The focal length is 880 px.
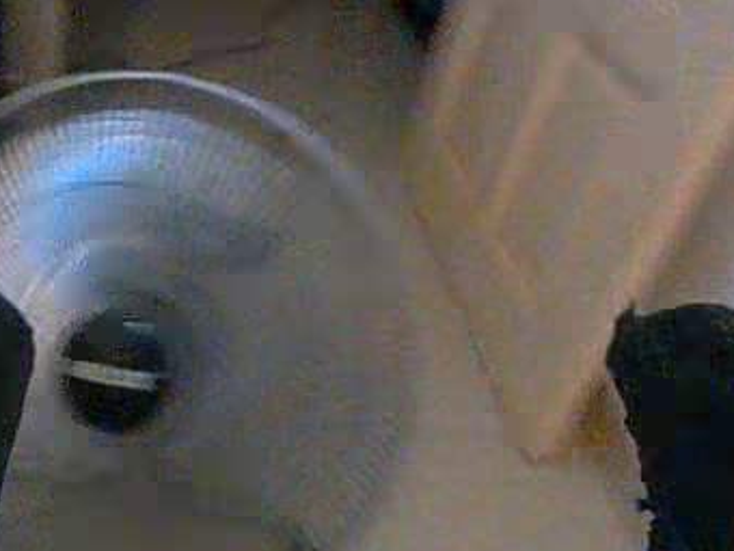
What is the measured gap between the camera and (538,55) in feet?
3.742

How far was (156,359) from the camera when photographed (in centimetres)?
61.9

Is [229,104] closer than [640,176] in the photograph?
Yes

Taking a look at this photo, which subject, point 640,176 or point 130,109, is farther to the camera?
point 640,176

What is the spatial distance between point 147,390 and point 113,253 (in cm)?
10.4

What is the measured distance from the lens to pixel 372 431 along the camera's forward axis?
65.1 centimetres

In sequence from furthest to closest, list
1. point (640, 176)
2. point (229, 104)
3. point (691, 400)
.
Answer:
point (640, 176)
point (229, 104)
point (691, 400)

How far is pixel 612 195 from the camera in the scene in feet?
3.199

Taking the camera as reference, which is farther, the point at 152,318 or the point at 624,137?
the point at 624,137

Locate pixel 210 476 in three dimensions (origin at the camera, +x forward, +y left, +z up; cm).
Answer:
(65.1, 11.8, -15.1)

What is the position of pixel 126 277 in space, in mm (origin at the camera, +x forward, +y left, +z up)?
(631, 178, -2)

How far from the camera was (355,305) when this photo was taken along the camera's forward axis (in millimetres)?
642

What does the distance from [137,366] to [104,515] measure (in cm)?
13.0

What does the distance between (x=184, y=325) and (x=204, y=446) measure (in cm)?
9.5

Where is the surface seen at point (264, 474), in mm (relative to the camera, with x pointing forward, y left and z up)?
(657, 78, -150)

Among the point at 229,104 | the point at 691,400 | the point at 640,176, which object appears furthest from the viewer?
the point at 640,176

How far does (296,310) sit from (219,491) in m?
0.151

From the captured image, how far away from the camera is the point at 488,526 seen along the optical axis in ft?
3.194

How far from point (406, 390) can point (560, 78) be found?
0.583 m

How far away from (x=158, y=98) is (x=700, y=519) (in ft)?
1.876

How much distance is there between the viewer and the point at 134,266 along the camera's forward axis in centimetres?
63.0

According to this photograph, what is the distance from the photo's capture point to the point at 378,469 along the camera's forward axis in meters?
0.656

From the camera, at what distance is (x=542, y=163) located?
43.56 inches
